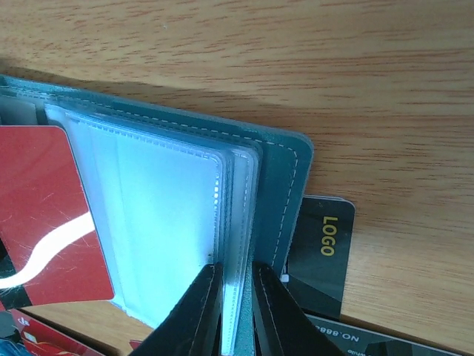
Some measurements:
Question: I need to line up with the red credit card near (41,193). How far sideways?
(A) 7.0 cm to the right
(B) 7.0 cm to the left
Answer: B

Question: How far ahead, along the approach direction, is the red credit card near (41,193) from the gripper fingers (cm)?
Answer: 1.9 cm

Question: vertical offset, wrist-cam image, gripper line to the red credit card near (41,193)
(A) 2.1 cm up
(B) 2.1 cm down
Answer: A

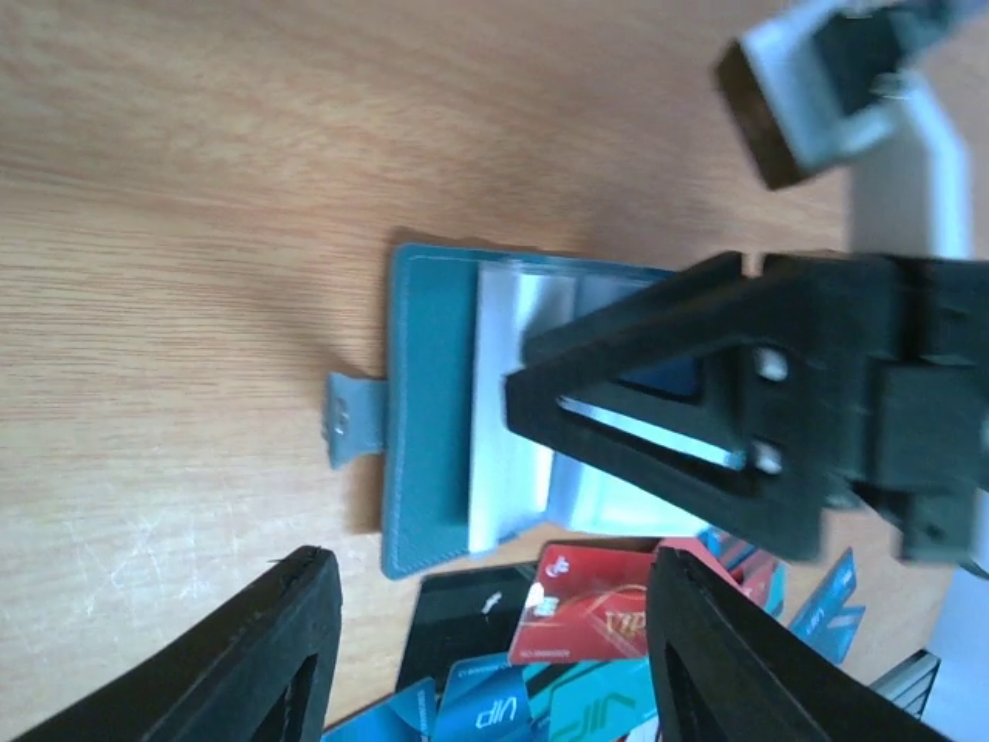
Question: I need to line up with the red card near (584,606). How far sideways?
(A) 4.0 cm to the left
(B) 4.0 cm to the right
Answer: B

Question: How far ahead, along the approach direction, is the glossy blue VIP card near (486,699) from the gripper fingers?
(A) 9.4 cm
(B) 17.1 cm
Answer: A

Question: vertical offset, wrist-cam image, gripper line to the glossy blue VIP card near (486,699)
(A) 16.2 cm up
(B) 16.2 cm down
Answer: B

